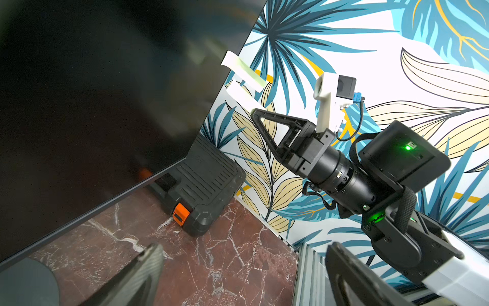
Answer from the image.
the pale sticky note at column 231, row 61 offset from gripper (L/R): Left by 1.7 cm.
Aim at the pale sticky note at column 231, row 61 image vertical direction: Up.
the pale sticky note at column 231, row 61 range from camera: 23.6 cm.
